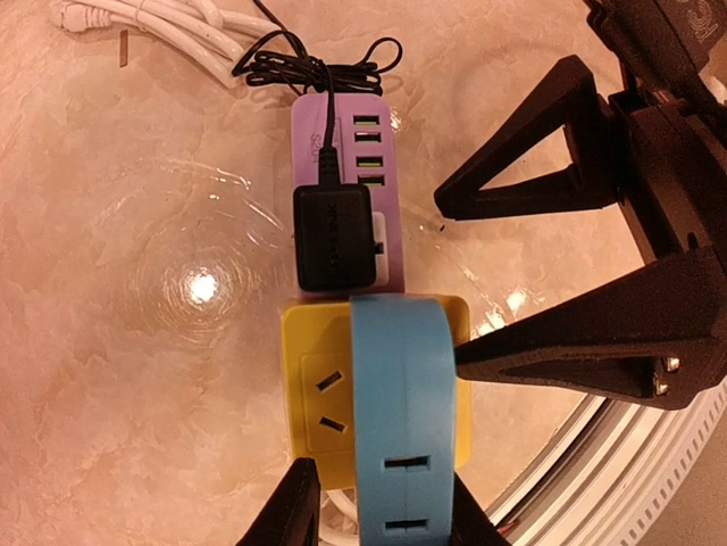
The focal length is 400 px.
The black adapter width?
0.025 meters.
